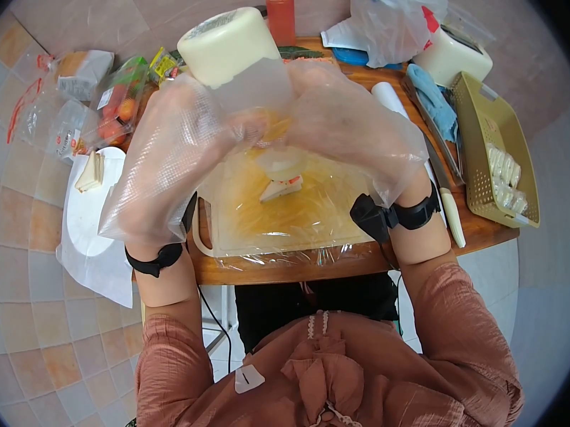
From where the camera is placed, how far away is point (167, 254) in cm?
19.3

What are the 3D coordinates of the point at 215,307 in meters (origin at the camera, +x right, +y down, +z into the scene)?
(-0.343, 0.472, 0.987)

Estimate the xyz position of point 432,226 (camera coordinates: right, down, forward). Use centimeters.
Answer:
(17.5, 1.4, 21.7)

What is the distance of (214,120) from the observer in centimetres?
13.0

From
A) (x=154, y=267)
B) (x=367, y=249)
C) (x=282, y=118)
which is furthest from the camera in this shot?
(x=367, y=249)

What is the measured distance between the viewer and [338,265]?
0.34 m

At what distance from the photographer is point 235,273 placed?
0.34m

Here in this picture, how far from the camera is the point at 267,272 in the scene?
0.34 m

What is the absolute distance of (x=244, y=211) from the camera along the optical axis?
352 millimetres

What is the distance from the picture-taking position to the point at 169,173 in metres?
0.12

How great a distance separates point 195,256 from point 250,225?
0.354 ft

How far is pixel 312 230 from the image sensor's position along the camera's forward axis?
0.34 metres

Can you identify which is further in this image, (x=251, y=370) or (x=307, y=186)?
(x=307, y=186)

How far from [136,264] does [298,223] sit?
0.24 meters

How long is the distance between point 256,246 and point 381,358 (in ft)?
0.79

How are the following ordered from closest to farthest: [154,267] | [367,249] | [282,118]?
[282,118]
[154,267]
[367,249]

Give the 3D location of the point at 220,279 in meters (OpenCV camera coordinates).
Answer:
(-0.103, 0.108, 0.335)

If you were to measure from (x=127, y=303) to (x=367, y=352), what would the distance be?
17.00 inches

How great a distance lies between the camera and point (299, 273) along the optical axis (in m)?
0.34

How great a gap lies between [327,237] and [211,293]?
2.923ft

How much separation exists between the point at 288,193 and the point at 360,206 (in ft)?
0.52
